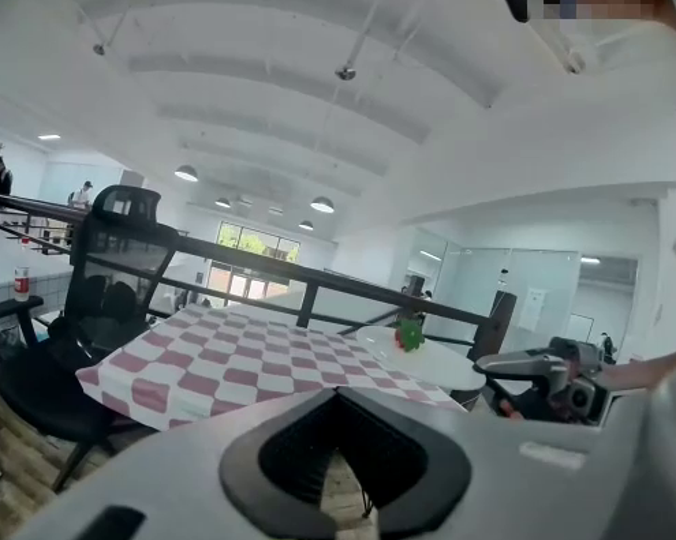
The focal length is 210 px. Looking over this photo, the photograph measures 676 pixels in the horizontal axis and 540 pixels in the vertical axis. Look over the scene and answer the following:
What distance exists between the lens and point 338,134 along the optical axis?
3694mm

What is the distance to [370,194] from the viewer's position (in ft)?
16.71

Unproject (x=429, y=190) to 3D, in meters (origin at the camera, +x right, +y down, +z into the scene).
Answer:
(1.441, -1.282, 3.070)

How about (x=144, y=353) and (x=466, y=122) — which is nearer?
(x=144, y=353)

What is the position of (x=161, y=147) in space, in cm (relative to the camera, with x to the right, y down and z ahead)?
(-416.6, -308.7, 371.2)

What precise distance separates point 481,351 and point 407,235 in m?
2.71

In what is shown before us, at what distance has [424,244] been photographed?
14.483 ft

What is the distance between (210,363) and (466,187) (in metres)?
3.05

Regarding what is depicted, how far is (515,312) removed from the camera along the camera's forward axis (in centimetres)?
294.9

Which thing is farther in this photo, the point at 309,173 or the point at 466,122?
the point at 309,173

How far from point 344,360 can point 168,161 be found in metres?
6.45

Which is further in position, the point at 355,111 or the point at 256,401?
the point at 355,111

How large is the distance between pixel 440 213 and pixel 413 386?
2.79 meters

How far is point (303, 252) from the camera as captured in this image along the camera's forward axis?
21.320 ft

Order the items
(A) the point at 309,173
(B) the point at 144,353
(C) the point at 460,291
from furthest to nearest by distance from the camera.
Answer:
(A) the point at 309,173
(C) the point at 460,291
(B) the point at 144,353

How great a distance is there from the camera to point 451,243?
438.8 cm

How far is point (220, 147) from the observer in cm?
425.0

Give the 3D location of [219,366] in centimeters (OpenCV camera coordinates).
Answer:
(-31.5, 25.0, 46.0)

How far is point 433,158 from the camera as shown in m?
3.06

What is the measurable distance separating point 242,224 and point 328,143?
3815mm

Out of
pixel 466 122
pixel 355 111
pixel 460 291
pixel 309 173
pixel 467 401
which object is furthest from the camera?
pixel 309 173

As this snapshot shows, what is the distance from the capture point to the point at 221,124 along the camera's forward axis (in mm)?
3598

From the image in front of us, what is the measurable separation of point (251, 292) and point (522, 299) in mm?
6501
